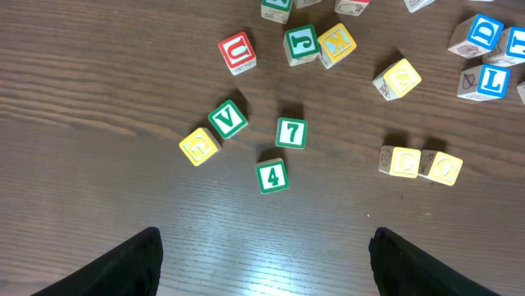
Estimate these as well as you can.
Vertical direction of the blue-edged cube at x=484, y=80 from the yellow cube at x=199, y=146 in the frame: up
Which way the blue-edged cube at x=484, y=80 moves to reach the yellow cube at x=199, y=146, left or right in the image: left.
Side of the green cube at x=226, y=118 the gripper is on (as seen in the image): right
